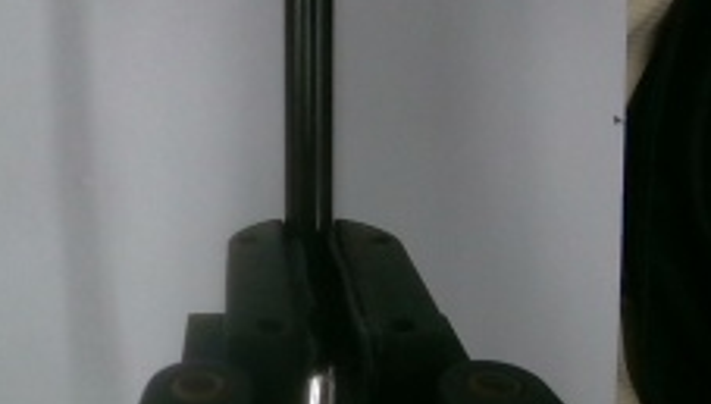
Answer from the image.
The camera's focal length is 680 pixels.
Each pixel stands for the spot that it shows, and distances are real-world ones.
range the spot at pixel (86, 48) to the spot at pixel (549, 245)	5.0 inches
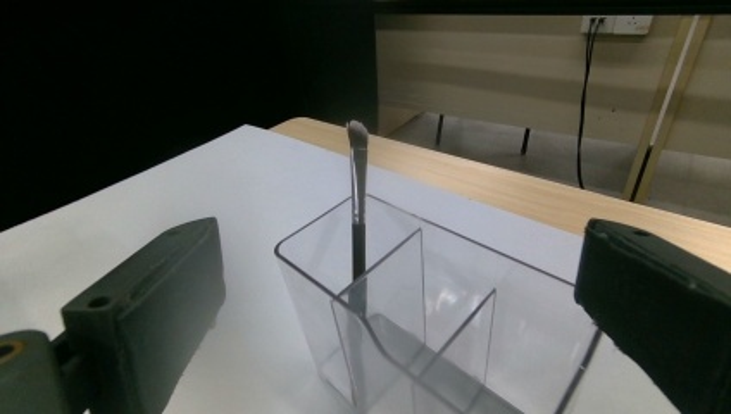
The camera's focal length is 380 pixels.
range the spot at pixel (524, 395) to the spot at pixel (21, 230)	20.4 inches
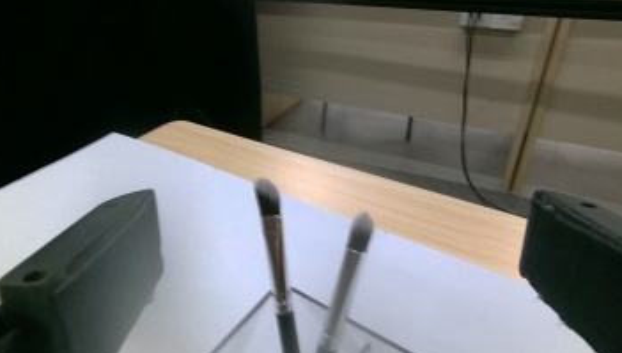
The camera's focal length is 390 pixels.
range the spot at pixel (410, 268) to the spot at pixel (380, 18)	46.5 inches
